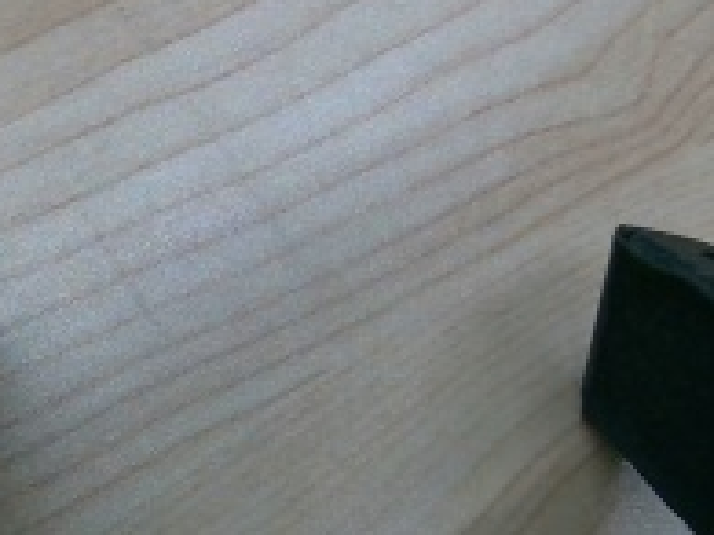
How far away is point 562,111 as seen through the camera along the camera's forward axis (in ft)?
0.423

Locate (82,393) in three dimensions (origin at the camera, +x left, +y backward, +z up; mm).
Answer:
(35, -97, -16)

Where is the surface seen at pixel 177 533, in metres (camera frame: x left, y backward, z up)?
(0.021, -0.092, -0.032)

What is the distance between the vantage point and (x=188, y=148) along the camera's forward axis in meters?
0.115

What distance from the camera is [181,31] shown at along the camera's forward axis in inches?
4.87

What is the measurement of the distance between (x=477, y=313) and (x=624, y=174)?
3.3 cm

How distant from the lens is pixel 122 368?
0.099 metres

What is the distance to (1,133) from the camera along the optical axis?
0.110m

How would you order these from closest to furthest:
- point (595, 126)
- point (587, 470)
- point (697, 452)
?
point (697, 452) < point (587, 470) < point (595, 126)

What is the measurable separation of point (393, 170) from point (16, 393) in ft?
0.202

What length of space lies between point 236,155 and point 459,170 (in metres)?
0.033

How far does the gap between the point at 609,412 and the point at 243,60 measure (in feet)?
0.236

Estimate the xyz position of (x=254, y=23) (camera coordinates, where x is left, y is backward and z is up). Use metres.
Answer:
(0.017, -0.127, 0.039)

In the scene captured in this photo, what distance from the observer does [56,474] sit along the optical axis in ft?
0.302

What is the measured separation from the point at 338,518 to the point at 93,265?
0.046 m

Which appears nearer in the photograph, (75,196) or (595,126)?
(75,196)

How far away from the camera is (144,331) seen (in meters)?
0.102

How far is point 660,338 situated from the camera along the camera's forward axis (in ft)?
0.288

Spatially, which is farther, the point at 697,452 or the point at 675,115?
the point at 675,115

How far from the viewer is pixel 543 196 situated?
4.79 inches

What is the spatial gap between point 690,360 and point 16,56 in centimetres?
10.0

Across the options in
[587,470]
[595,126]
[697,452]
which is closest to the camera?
[697,452]
